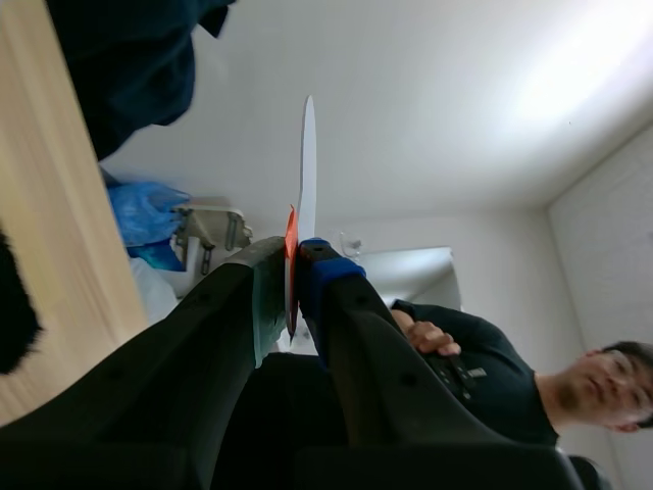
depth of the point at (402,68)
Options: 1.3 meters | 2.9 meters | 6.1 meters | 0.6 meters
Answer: 1.3 meters
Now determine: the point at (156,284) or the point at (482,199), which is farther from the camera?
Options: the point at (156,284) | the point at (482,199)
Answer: the point at (482,199)
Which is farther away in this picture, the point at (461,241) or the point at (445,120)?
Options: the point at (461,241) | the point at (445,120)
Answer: the point at (461,241)
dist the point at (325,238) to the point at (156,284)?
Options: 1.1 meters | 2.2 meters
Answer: 1.1 meters
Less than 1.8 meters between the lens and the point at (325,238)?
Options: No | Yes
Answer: No
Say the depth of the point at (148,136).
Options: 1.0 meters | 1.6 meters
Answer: 1.6 meters
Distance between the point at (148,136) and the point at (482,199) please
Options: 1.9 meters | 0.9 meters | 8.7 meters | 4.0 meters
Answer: 1.9 meters
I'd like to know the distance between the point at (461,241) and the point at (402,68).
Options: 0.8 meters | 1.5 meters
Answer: 1.5 meters
